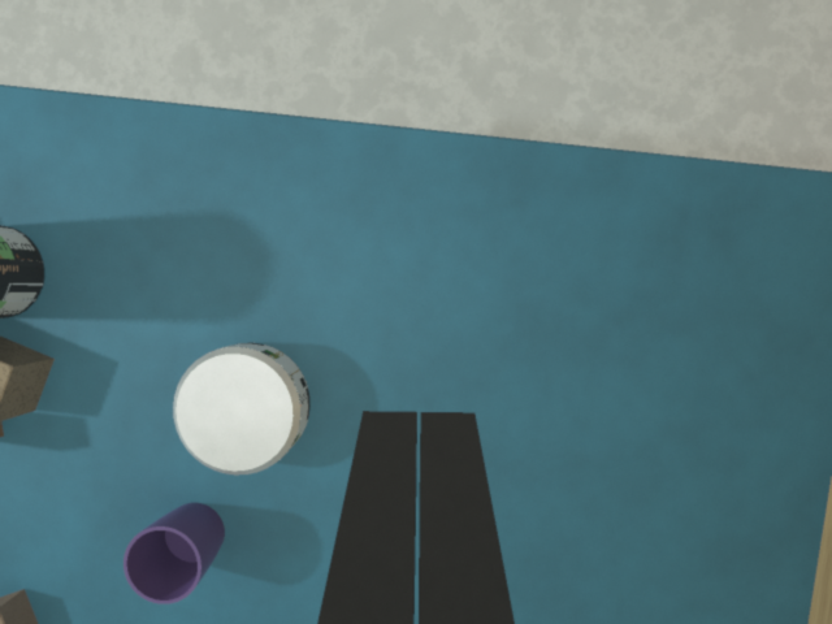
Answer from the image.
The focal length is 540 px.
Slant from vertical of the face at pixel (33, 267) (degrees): 0
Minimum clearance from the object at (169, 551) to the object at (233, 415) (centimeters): 3.8
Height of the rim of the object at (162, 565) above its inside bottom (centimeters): 4.2
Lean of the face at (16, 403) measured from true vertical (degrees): 0
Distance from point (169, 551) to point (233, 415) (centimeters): 12.5
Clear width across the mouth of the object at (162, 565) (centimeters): 4.6
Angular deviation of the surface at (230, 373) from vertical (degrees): 90
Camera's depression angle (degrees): 86
